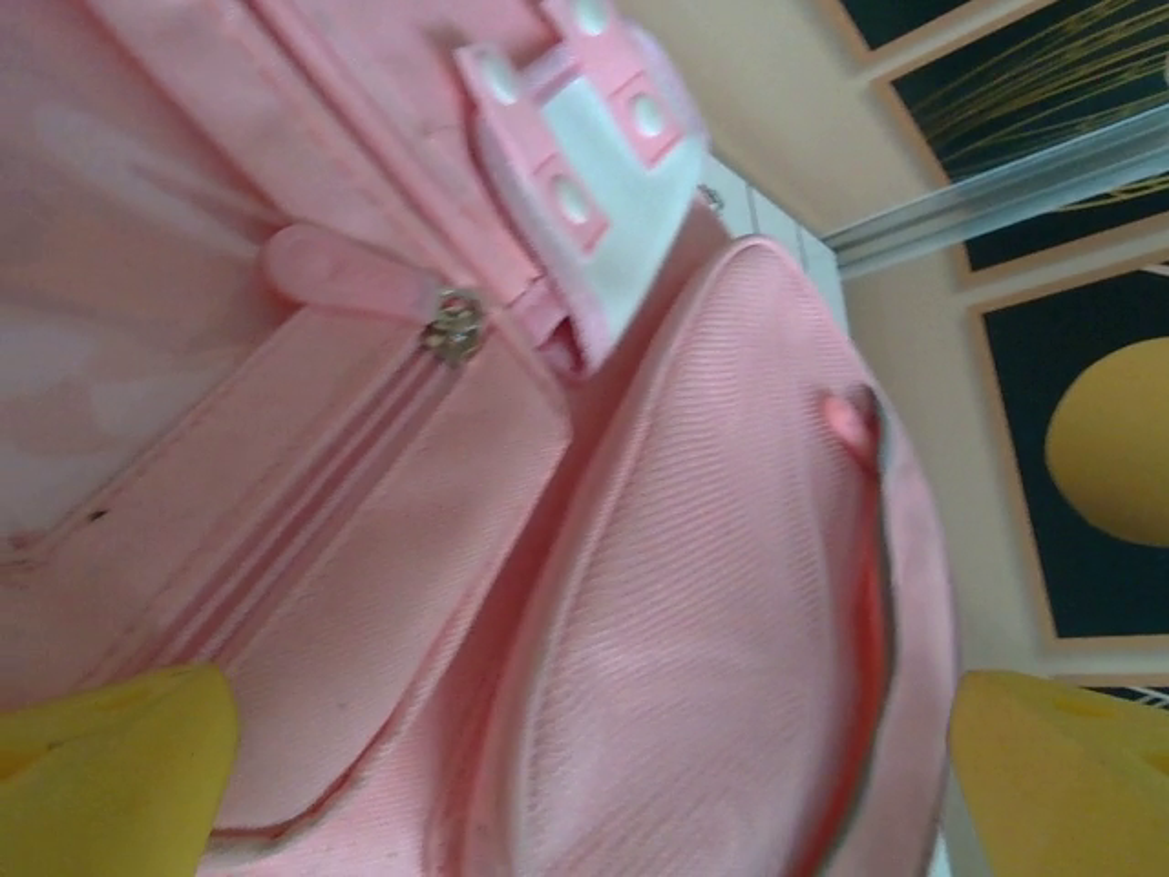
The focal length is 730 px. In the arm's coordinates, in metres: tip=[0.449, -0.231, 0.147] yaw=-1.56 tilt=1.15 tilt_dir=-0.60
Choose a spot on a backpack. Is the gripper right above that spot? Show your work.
Backpack: at (415, 419)
Where the gripper would land: (374, 712)
Error right in the image ≈ 0.002 m
Error up in the image ≈ 0.054 m
Image right, in the arm's axes = (cos(yaw), sin(yaw)) = (cos(-1.56), sin(-1.56)) = (0.011, -1.000)
Image up, in the arm's axes = (-sin(yaw), cos(yaw)) = (1.000, 0.011)
Move = error right × image right + error up × image up = 0.002 × (0.011, -1.000) + 0.054 × (1.000, 0.011) = (0.054, -0.001) m
Goal = tip + move = (0.449, -0.231) + (0.054, -0.001) = (0.503, -0.232) m
Distance to move = √(0.054² + (-0.001)²) = 0.054 m
Lined up (within 0.02 m)? 0.054 ≥ 0.02, so no
